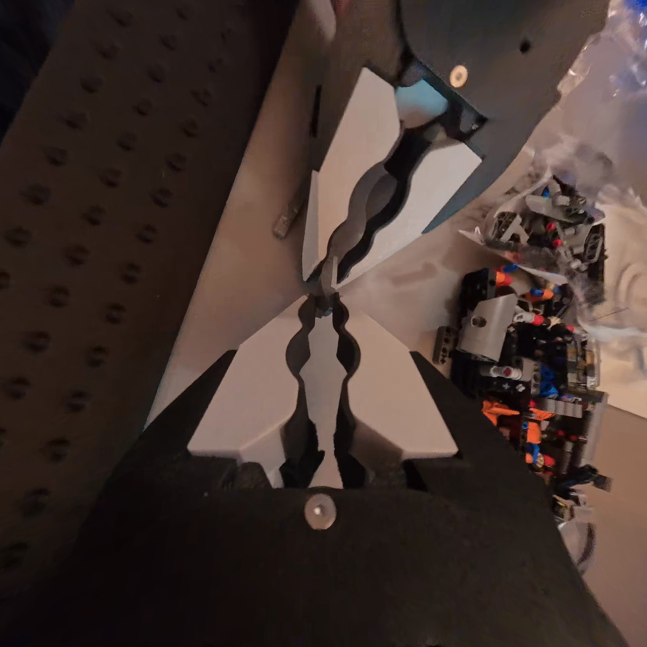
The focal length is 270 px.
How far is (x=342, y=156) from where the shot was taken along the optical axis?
12.1 cm

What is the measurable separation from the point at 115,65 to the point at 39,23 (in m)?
0.101

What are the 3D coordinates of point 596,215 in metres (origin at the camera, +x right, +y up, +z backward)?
(0.231, 0.091, -0.229)

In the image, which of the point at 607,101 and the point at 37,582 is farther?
the point at 607,101

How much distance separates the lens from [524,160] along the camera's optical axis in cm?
25.3

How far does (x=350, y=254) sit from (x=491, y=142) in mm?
82

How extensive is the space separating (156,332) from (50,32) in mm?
216

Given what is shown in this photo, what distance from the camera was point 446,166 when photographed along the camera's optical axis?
0.413 feet

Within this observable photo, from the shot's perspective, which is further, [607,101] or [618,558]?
[607,101]

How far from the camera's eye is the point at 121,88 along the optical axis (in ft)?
0.467

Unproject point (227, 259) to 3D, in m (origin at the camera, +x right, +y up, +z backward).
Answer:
(-0.061, 0.040, -0.172)

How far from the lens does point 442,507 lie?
0.050 metres

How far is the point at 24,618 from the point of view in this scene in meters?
0.115

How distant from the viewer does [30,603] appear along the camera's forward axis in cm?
11.6

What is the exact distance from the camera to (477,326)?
0.179 m

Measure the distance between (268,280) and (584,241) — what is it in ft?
0.904

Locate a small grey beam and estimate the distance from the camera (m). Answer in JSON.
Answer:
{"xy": [288, 218], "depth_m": 0.179}

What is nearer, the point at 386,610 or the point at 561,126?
the point at 386,610
